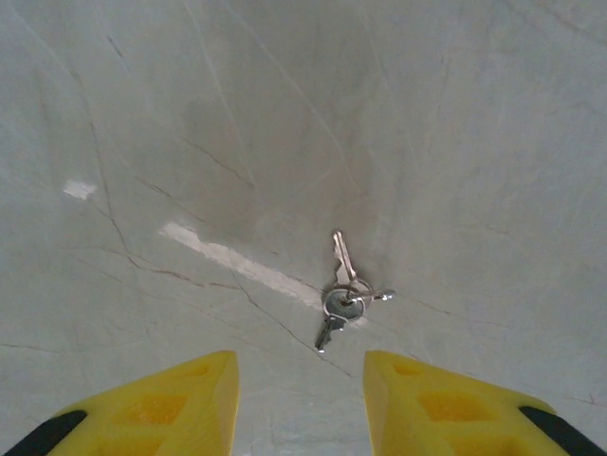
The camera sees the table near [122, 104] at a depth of 3.7 inches.
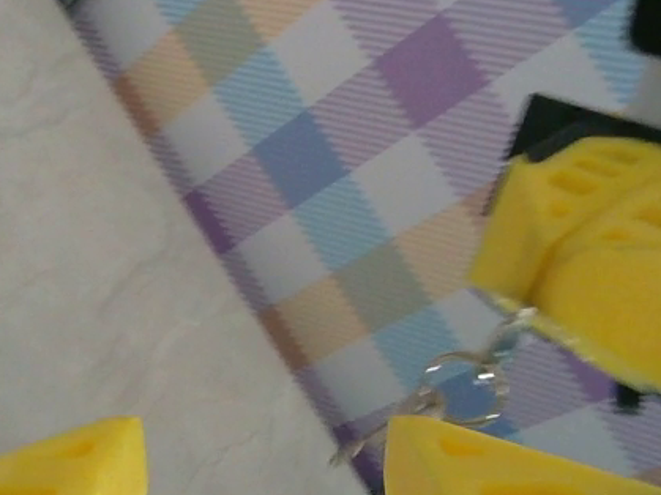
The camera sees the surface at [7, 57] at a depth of 22.1 inches.
